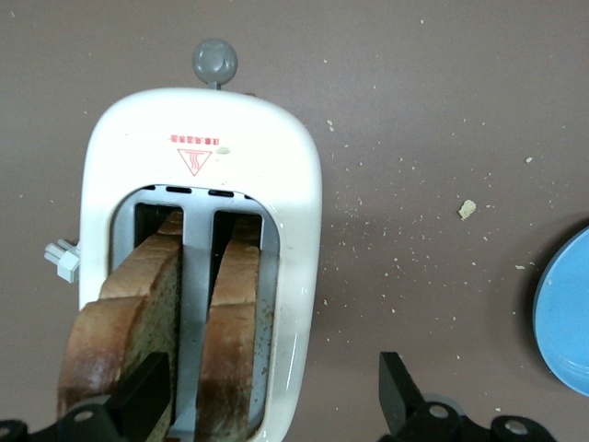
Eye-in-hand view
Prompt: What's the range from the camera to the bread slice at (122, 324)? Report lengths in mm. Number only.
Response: 132

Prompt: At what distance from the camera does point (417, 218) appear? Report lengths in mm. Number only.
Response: 348

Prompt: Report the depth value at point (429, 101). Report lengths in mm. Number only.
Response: 330

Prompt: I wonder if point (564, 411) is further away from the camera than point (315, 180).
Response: Yep

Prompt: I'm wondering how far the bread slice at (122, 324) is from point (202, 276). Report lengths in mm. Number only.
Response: 63

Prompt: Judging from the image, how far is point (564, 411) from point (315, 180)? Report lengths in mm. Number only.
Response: 411

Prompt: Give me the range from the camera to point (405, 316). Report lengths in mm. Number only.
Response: 365

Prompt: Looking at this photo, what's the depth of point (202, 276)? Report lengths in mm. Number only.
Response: 193

